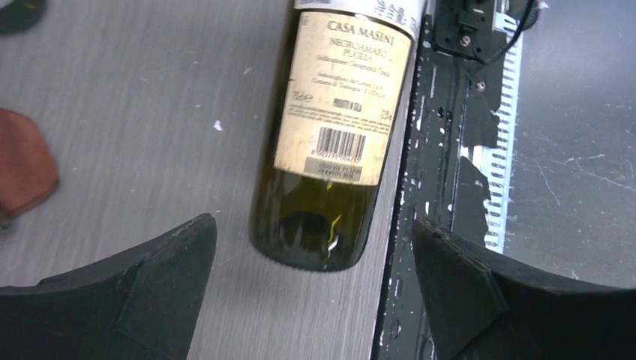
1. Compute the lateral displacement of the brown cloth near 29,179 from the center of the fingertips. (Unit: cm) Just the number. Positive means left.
+23.8
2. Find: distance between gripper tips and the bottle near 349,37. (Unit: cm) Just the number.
8.6
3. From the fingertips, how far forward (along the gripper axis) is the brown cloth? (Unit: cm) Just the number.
9.1
